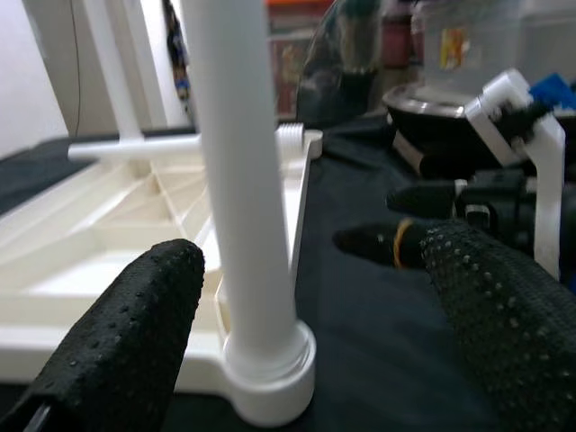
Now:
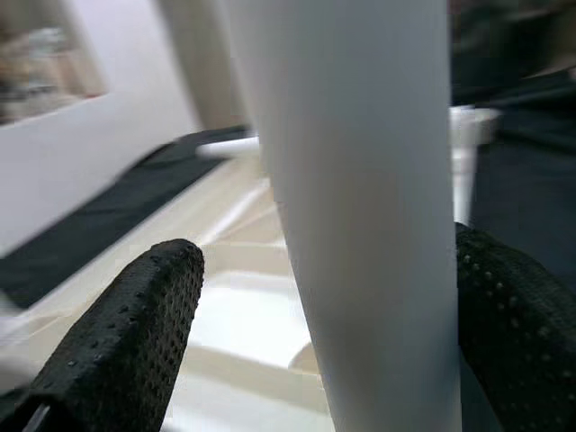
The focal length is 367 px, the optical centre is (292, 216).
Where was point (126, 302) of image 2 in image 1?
on the gripper
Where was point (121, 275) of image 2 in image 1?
on the gripper
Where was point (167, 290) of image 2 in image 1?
on the gripper
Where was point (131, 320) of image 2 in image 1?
on the gripper
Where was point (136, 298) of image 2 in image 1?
on the gripper
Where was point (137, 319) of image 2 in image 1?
on the gripper
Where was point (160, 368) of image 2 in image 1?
on the gripper
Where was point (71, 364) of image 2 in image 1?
on the gripper
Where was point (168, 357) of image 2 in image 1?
on the gripper
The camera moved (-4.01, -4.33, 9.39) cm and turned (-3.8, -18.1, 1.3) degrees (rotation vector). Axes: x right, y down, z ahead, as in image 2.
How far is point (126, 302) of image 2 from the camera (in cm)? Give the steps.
In image 1: it moves with the camera, so can't triangulate
Estimated depth: about 6.6 cm
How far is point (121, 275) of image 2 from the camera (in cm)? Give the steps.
In image 1: it moves with the camera, so can't triangulate
Estimated depth: about 7.7 cm
